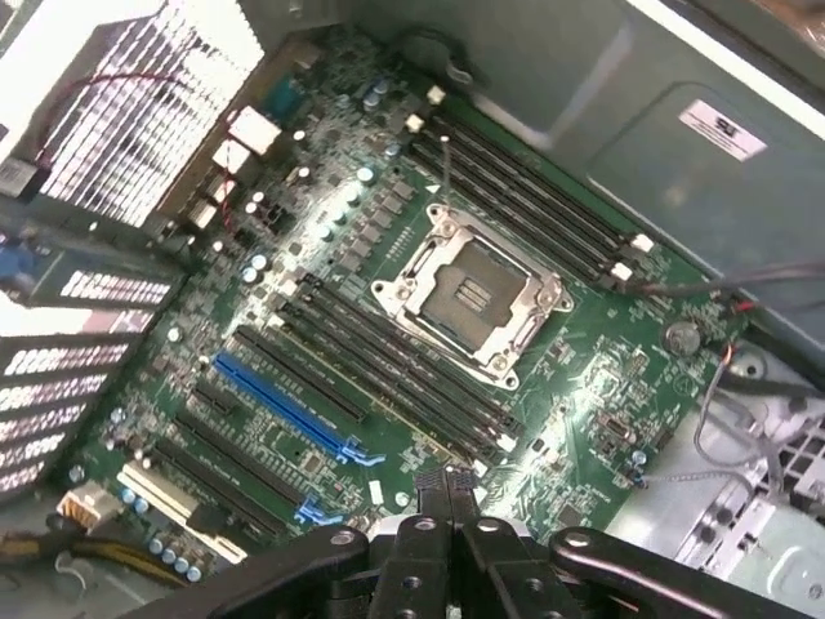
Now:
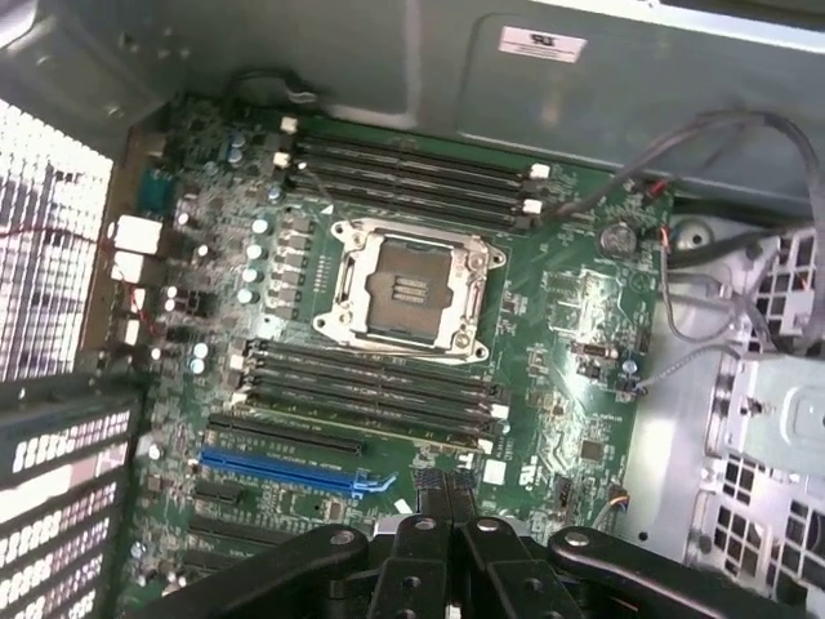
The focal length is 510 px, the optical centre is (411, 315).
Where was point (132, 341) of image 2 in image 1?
[202, 224]
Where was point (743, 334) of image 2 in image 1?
[753, 475]
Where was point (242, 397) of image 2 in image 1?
[279, 322]
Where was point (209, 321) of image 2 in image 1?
[277, 239]
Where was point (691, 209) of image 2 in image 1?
[758, 340]
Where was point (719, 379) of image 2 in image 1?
[712, 506]
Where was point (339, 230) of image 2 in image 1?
[434, 211]
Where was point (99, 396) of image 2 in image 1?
[151, 260]
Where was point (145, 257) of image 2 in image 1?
[251, 154]
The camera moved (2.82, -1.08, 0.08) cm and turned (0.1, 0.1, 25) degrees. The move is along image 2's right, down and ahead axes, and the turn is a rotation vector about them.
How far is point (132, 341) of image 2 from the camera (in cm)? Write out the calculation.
Match in image 1: (202, 224)
Lens distortion: small
With the camera's turn undone = (202, 224) rotated by (-0.1, -0.1, -25) degrees = (182, 322)
Parallax in x = 182 - 132 = 50 px
Pixels from centre = 182 - 411 = -229 px
Depth = (focal length * move right - pixels from centre * move ahead) / parallax = (510 * 2.82 - (-229) * 0.08) / 50 = (1438.2 - (-18.32)) / 50 = 1456.52 / 50 = 29.1 cm
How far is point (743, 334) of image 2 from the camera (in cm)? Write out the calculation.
Match in image 1: (753, 475)
Lens distortion: small
With the camera's turn undone = (753, 475) rotated by (-0.1, -0.1, -25) degrees = (788, 317)
Parallax in x = 788 - 743 = 45 px
Pixels from centre = 788 - 411 = 377 px
Depth = (focal length * move right - pixels from centre * move ahead) / parallax = (510 * 2.82 - 377 * 0.08) / 45 = (1438.2 - 30.16) / 45 = 1408.04 / 45 = 31.3 cm
